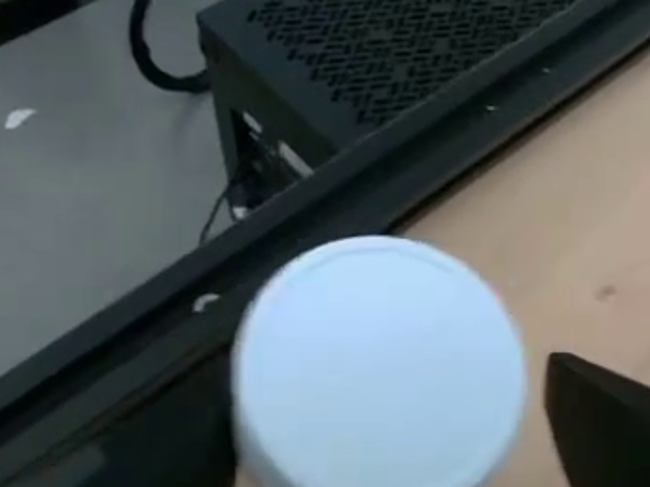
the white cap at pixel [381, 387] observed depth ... 73mm.
